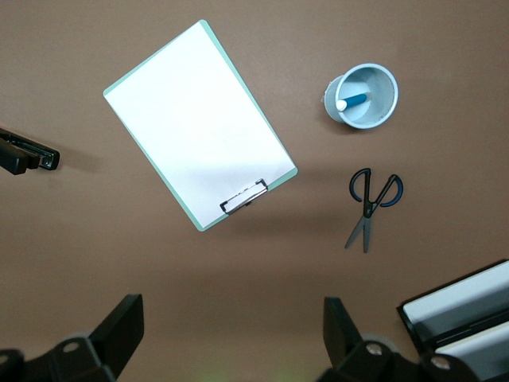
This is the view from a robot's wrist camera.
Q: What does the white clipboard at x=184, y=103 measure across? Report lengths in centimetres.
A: 22.0 centimetres
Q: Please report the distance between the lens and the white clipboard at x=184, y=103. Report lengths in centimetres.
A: 54.2 centimetres
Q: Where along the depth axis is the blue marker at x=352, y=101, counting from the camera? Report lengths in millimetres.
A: 502 millimetres
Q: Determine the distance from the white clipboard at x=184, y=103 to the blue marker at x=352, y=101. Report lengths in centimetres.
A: 28.6 centimetres
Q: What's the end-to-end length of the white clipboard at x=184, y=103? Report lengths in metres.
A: 0.308 metres
